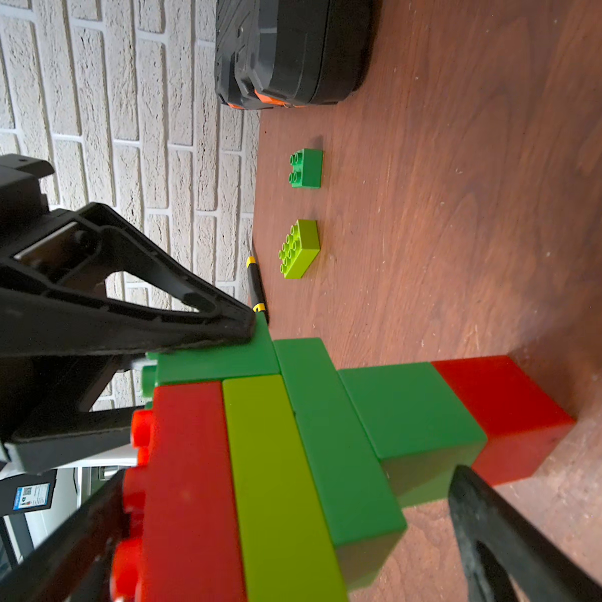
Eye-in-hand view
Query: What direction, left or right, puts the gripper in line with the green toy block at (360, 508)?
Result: right
